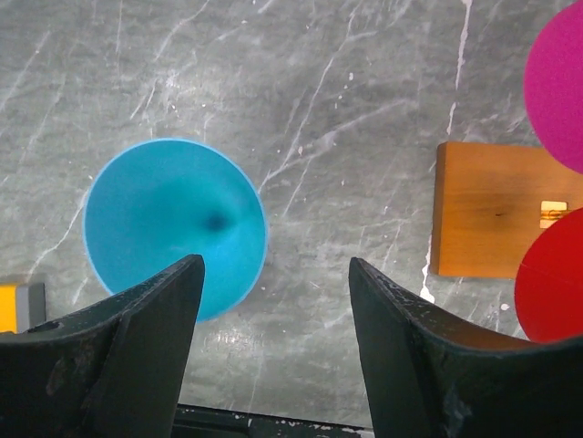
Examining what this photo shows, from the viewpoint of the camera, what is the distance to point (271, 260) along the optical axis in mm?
327

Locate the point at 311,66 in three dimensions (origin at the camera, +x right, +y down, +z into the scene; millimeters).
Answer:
(19, -141, 324)

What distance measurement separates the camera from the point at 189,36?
0.32 metres

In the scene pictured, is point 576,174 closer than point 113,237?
No

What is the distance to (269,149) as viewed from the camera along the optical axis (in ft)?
1.06

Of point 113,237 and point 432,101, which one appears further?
point 432,101

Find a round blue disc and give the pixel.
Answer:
(175, 226)

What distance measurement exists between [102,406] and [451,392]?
0.07 m

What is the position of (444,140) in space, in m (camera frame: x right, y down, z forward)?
(0.144, -0.076, 0.333)

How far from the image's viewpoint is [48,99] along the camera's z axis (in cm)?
31.1

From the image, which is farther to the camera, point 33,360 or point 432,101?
point 432,101

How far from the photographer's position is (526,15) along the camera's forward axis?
0.34 meters

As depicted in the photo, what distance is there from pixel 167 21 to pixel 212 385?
33.2cm

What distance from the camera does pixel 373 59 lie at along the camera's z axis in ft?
1.07

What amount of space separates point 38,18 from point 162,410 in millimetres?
359

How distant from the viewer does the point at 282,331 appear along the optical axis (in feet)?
1.08

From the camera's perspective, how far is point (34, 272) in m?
0.32

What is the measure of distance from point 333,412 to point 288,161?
0.24 meters
